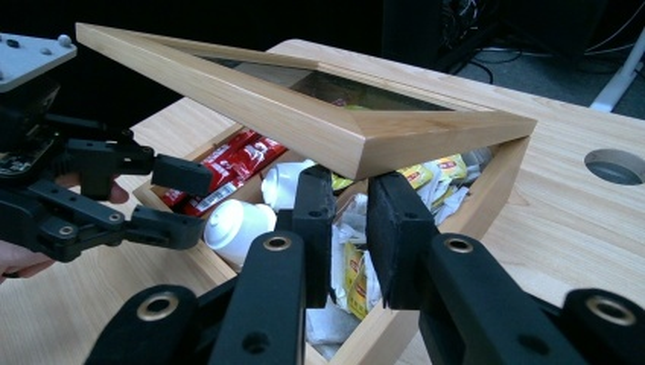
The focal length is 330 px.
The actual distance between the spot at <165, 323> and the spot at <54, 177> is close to 19.2 cm.
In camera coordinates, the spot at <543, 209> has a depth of 28.6 cm.
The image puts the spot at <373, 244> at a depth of 9.3 cm.
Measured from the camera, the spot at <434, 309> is 7.1 cm away.
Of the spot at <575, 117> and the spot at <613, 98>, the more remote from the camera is the spot at <613, 98>.
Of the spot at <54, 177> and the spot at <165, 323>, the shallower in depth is the spot at <165, 323>.
